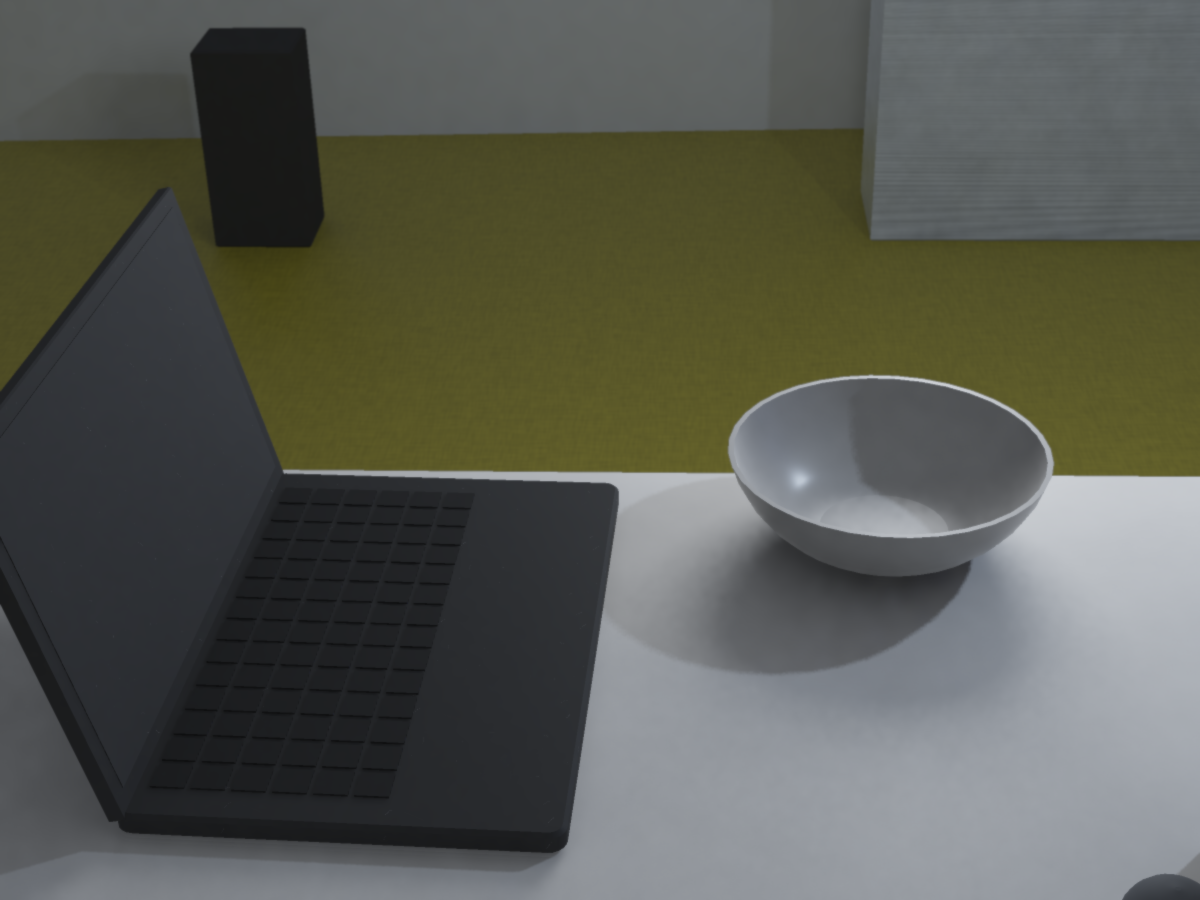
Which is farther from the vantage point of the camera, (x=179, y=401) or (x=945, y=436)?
(x=945, y=436)

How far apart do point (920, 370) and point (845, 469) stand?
62.12 inches

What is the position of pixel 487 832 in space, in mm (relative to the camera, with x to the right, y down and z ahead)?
(-50, 169, 809)

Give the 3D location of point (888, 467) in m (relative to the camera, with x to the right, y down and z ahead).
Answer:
(0.169, 0.010, 1.073)

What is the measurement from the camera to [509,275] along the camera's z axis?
292.0cm

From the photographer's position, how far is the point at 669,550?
1.022 metres

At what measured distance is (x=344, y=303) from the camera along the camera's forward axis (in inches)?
111.90

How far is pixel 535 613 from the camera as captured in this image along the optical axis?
3.121ft

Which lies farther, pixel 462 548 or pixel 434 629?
pixel 462 548

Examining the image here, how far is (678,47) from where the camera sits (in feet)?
11.126

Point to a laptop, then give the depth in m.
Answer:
[281, 595], 0.968 m

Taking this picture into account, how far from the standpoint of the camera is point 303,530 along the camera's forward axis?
1.023m

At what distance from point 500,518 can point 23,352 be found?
6.148ft

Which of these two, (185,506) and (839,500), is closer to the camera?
(185,506)

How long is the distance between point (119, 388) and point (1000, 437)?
487 millimetres

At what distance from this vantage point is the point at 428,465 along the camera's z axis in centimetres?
240.9

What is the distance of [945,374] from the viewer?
8.535 feet

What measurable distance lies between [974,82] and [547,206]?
75.5 centimetres
